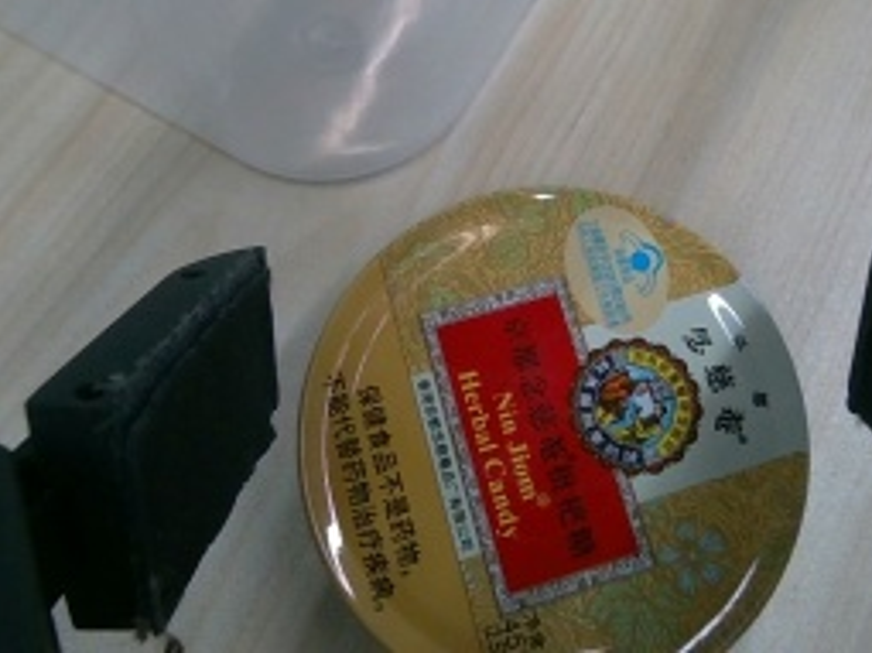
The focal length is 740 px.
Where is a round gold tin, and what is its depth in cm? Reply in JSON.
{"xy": [552, 449], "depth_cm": 10.0}
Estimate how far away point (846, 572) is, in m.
0.119
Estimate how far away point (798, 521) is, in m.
0.099
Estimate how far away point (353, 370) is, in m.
0.102
